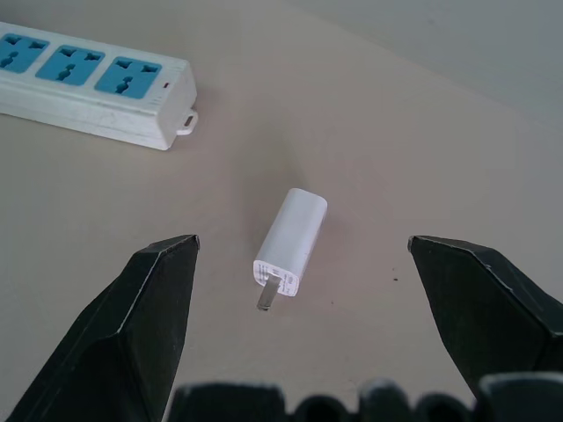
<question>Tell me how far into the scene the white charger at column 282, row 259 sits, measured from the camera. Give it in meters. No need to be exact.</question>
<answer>Around 0.17 m</answer>
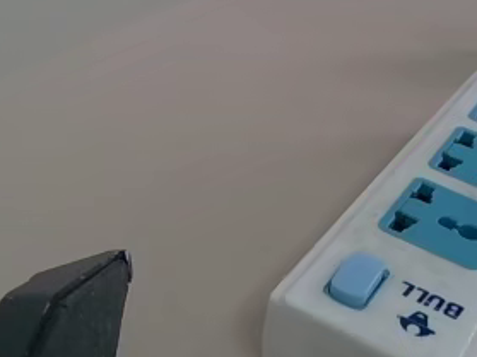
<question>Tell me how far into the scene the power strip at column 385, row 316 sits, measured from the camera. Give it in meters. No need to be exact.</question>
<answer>Around 0.17 m</answer>
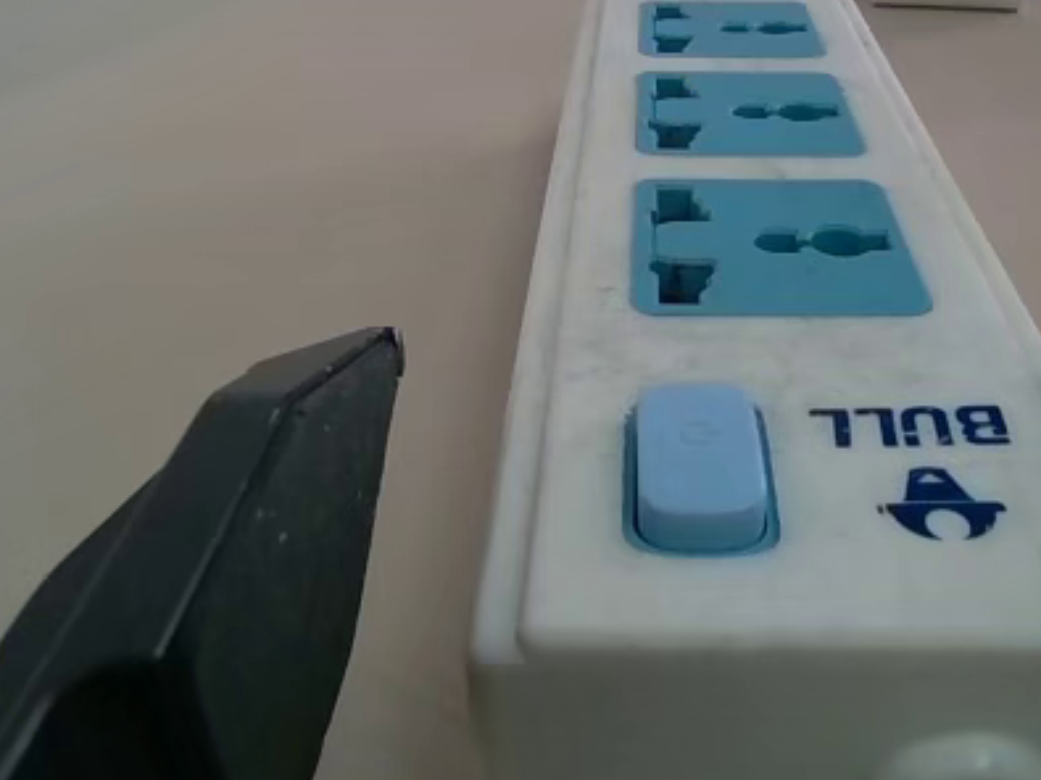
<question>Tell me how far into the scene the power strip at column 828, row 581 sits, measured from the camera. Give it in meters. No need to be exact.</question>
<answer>Around 0.08 m</answer>
